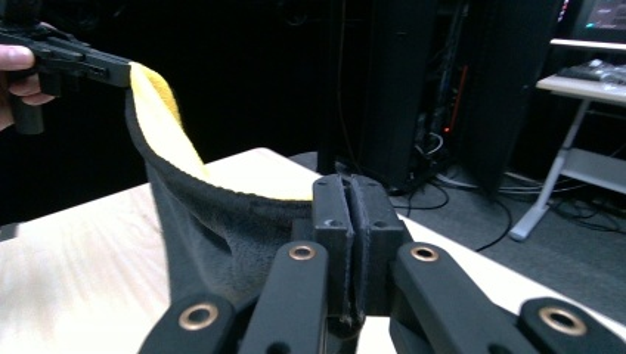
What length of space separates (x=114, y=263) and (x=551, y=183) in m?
2.025

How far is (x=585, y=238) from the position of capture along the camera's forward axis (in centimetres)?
163.7

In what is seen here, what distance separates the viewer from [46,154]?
99.7cm

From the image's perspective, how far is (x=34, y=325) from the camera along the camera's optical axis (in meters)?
0.374

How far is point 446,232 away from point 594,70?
93.7 cm

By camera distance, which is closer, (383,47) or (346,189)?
(346,189)

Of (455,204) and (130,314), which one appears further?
(455,204)

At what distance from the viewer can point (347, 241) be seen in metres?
0.077

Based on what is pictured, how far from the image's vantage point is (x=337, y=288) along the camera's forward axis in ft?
0.260

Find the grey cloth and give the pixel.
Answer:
(214, 236)

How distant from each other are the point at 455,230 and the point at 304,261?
1807 millimetres

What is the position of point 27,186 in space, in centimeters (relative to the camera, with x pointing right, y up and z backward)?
(-88.8, -2.7, -99.3)

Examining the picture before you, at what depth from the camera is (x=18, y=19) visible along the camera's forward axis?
12.01 inches

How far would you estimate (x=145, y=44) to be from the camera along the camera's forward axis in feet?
3.736

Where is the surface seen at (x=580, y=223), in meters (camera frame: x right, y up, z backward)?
(1.480, -0.250, -1.747)

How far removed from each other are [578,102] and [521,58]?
0.666m

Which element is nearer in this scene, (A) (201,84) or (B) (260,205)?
(B) (260,205)

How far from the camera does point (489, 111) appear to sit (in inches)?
67.17
